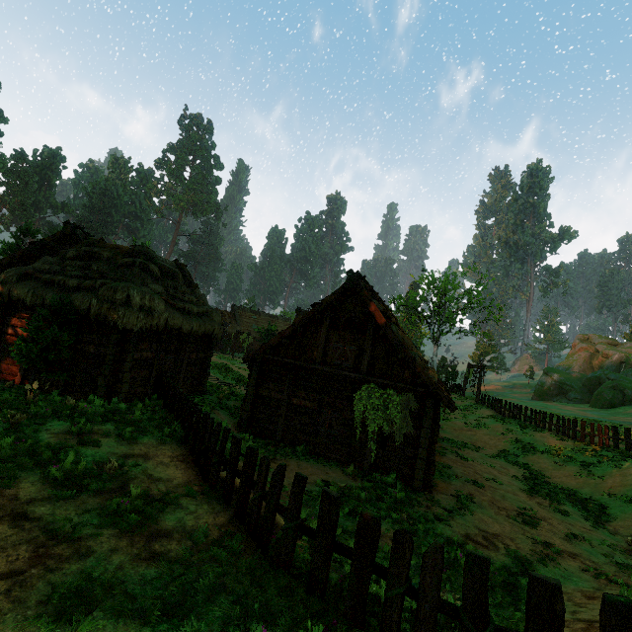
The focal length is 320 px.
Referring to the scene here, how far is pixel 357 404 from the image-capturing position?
12.9m

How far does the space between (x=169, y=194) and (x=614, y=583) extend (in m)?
87.1

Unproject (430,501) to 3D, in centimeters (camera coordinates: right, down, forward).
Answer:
(391, 635, 1084)

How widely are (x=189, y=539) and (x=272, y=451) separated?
8148mm

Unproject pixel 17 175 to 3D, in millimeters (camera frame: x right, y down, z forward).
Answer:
(-55537, -26162, 58750)

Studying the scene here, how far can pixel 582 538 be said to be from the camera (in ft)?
33.5

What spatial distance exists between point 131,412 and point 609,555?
15.2m

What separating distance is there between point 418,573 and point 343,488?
144 inches

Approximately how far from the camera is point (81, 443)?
7102mm

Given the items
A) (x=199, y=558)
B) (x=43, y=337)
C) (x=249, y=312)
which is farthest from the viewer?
(x=249, y=312)

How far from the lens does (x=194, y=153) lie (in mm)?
79750

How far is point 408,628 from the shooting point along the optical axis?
13.0 ft

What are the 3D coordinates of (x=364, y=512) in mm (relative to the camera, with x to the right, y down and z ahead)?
(619, 2481, 4000)

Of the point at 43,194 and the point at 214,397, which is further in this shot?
the point at 43,194

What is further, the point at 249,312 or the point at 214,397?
the point at 249,312

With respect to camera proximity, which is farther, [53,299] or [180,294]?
[180,294]

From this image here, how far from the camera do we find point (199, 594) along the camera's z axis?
373 centimetres

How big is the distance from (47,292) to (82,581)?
11.5 meters

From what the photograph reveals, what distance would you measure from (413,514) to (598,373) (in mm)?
49014

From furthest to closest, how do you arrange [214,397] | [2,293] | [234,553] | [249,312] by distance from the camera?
[249,312] → [214,397] → [2,293] → [234,553]

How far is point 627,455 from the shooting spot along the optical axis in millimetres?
16016

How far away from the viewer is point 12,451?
591 cm

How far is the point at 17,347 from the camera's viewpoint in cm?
1051
